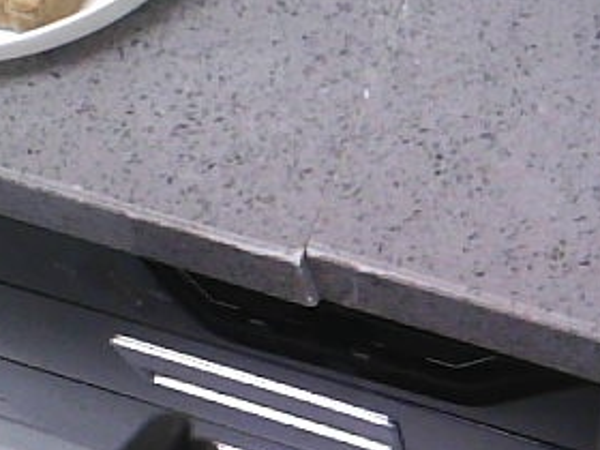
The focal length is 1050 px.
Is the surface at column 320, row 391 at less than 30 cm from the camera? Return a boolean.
false
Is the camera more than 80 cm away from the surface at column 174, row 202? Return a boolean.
false
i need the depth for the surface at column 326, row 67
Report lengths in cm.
34.2 cm
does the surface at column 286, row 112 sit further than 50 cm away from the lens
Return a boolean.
false
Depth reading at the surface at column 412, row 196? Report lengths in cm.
31.7 cm
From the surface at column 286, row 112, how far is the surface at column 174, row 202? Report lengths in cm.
4.5 cm
